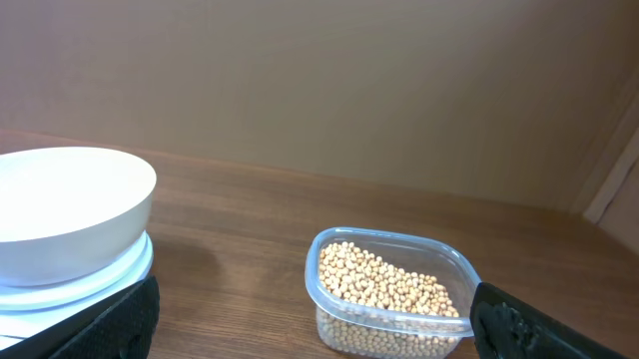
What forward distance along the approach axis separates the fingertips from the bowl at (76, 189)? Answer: Around 24.4 centimetres.
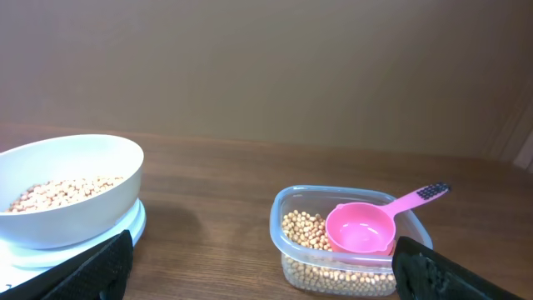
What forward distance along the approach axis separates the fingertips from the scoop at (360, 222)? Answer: Around 19.1 centimetres.
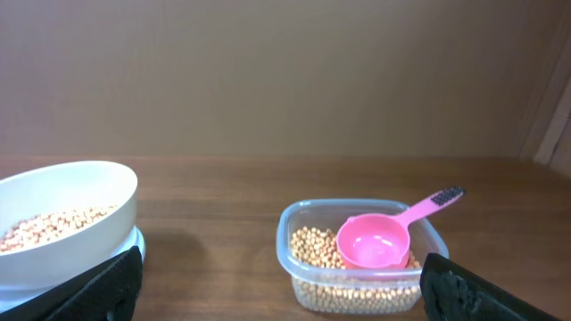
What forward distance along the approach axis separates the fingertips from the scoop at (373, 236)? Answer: Around 19.3 centimetres.
